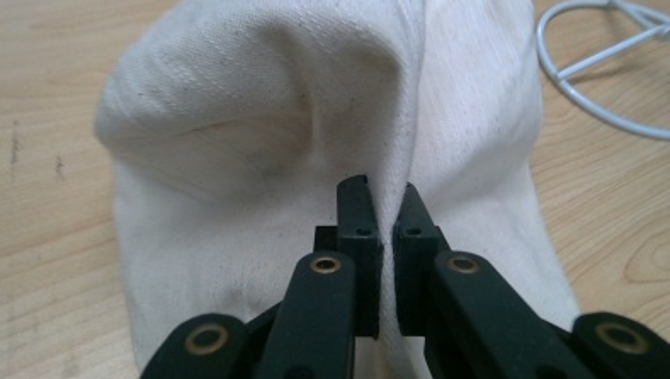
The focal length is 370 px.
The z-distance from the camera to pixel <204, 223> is 0.147 m.
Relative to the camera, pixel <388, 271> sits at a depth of 0.083 m.
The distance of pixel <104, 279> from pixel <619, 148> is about 0.284 m.
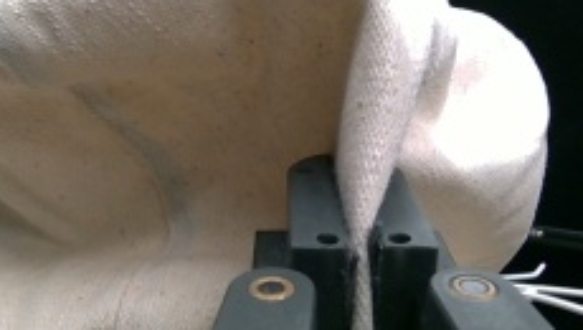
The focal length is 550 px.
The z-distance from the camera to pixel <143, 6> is 0.109 m.
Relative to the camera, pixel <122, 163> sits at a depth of 0.142 m.
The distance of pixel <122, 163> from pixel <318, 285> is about 0.080 m.
